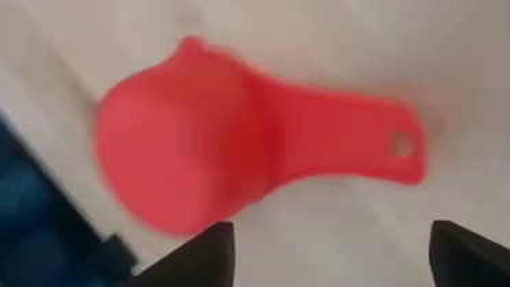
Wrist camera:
[INFO] jaw tip to the red measuring cup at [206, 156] distance (millimetres): 70
